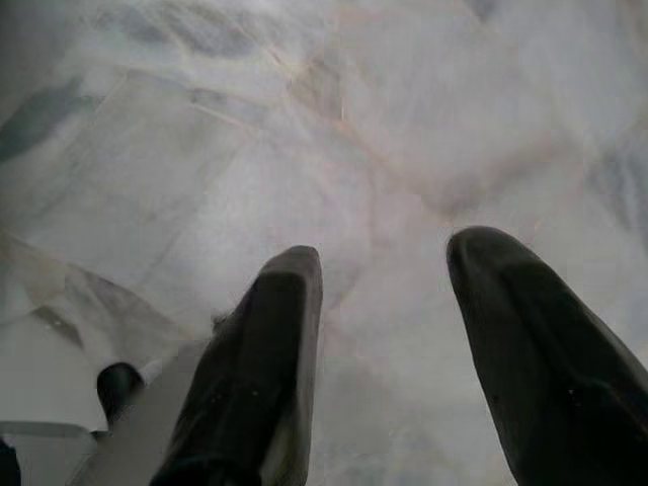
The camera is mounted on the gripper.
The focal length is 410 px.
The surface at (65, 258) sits 60.8 cm from the camera.
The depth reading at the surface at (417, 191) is 64.5 cm.
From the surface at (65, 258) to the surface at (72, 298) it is 6.1 cm.
